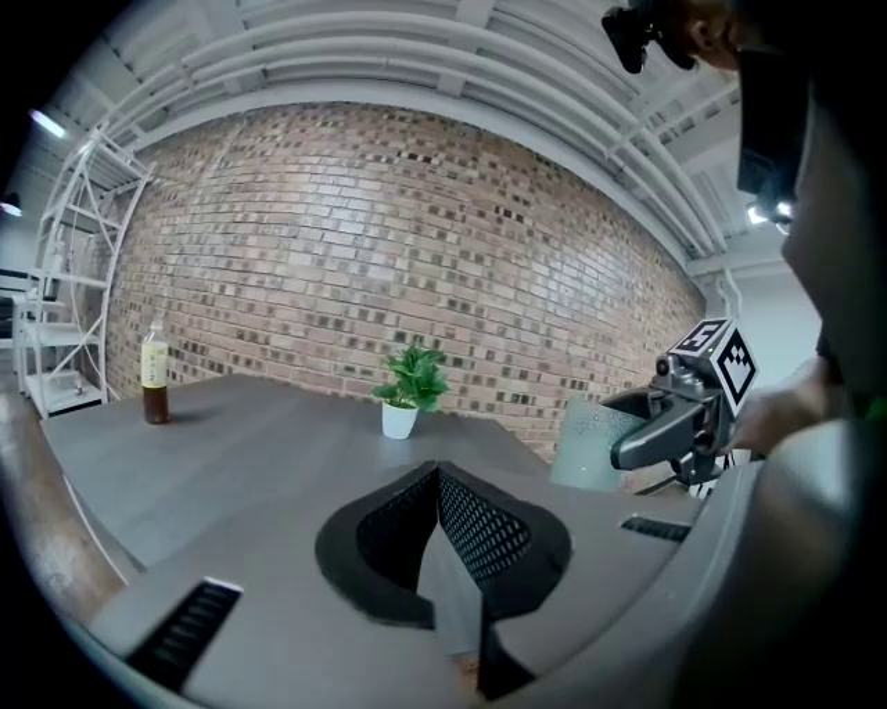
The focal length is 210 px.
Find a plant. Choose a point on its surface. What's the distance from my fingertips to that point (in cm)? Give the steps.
Where the fingertips would meet: at (456, 449), depth ≈ 11.0 cm
Plant: at (420, 382), depth ≈ 54.1 cm
Forward = object depth − fingertip depth = 54.1 − 11.0 = 43.1 cm
Right of the fingertips ≈ -6.5 cm
Down from the fingertips ≈ 2.3 cm
Total distance = √(forward² + right² + down²) = √(43.1² + (-6.5)² + 2.3²) = 43.6 cm
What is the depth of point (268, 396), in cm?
58.8
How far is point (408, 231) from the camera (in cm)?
82.6
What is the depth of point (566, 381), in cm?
102.4
